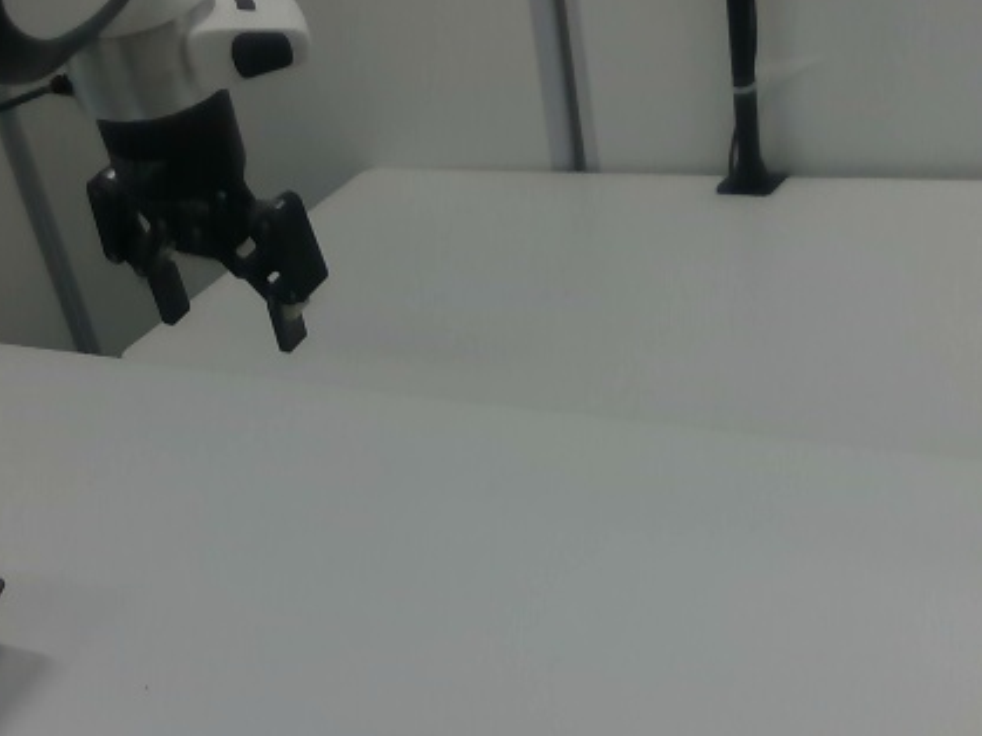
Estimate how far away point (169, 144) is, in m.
0.771
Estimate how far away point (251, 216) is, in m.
0.813
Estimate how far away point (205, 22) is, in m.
0.741
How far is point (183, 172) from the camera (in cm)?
78.3
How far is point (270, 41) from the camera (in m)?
0.756
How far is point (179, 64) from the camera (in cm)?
74.1
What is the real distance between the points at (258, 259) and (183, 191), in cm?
6.6
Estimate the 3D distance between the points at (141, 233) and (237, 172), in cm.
11.6
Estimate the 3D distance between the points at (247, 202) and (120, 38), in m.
0.125
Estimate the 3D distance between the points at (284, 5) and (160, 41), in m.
0.079
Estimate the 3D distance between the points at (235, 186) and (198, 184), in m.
0.025
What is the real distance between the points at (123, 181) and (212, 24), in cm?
10.9
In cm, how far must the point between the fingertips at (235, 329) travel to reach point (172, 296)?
4.7
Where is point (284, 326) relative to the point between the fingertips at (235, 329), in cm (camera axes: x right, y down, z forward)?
3.6, 0.3, -3.9
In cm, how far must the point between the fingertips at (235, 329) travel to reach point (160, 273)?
5.8
